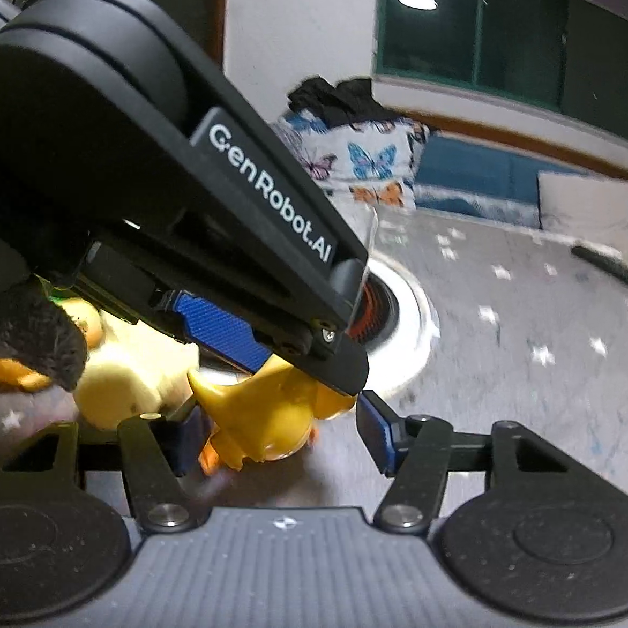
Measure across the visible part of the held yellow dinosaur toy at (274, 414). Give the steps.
True size ≈ 3.6 cm
Endpoints: (264, 363), (284, 458)
Size in pixels = √((284 - 264)² + (458 - 363)²) = 97 px
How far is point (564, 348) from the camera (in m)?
0.294
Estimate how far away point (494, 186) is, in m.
1.702
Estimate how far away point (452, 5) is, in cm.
190.4
